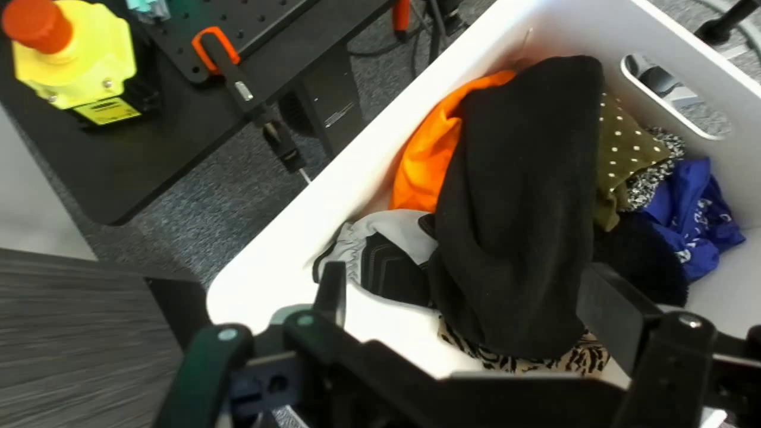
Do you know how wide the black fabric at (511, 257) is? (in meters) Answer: 0.122 m
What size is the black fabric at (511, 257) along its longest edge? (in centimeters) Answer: 24.7 cm
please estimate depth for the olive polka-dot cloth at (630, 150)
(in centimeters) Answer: 34.8 cm
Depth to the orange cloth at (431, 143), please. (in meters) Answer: 0.392 m
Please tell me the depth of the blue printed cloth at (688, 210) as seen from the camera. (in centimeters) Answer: 37.9 cm
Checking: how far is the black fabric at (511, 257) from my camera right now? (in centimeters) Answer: 35.0 cm
